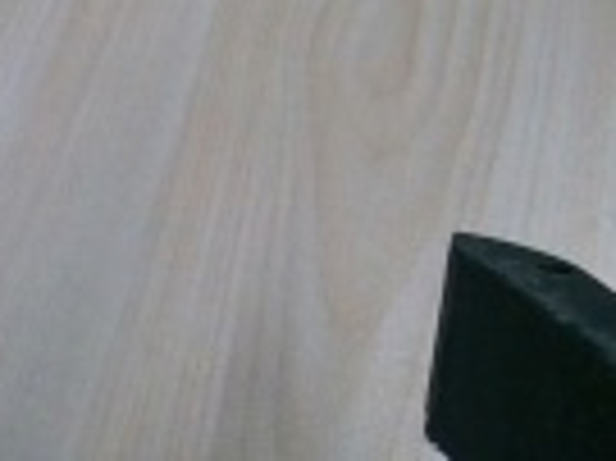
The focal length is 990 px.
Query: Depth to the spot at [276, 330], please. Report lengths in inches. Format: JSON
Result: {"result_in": 6.5}
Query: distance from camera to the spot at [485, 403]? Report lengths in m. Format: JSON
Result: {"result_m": 0.100}
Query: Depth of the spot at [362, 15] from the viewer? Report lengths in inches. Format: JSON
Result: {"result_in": 8.1}
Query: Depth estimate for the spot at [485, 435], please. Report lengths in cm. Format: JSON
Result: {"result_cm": 10.0}
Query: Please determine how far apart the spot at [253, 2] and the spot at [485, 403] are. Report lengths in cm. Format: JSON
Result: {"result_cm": 12.5}
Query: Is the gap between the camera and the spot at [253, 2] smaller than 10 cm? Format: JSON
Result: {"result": false}
